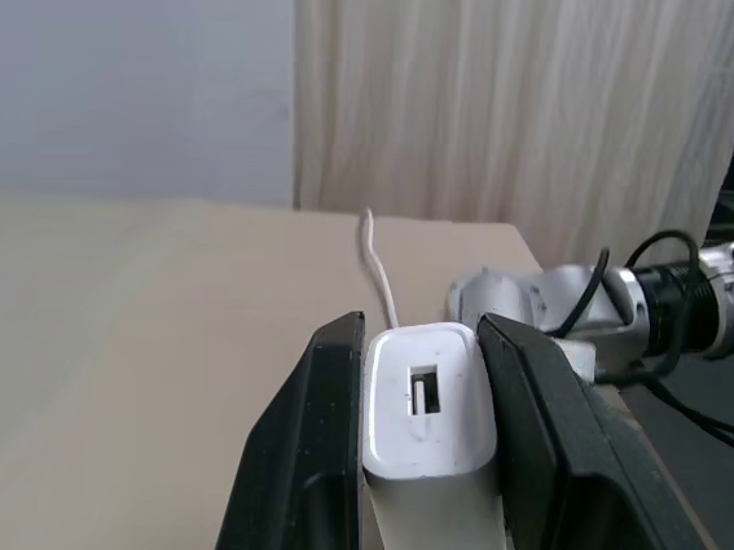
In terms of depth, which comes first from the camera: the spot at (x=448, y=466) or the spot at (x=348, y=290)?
spot at (x=448, y=466)
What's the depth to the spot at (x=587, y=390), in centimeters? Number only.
6.8
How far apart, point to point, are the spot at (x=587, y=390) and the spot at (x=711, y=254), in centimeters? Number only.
29.7
